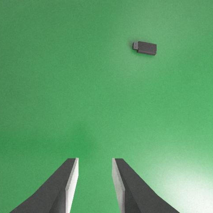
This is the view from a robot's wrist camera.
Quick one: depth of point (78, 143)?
185 mm
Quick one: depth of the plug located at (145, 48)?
230 mm
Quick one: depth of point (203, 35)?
271 mm
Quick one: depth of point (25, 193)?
159 mm
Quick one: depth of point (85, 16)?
226 mm
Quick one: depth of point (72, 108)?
192 mm
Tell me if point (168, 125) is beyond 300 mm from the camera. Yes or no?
No
